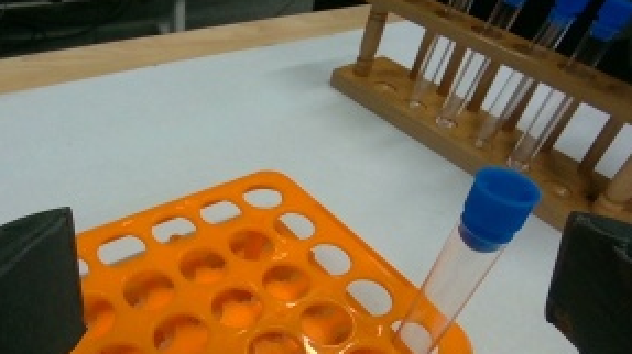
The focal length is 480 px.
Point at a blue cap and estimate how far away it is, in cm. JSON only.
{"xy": [503, 196], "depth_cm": 11.9}
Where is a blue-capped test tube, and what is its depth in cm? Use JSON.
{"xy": [617, 12], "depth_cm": 25.8}
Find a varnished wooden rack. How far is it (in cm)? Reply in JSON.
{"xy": [373, 80], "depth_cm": 39.6}
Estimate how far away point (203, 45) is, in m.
0.487
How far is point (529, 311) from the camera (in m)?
0.250
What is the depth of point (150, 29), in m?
1.940
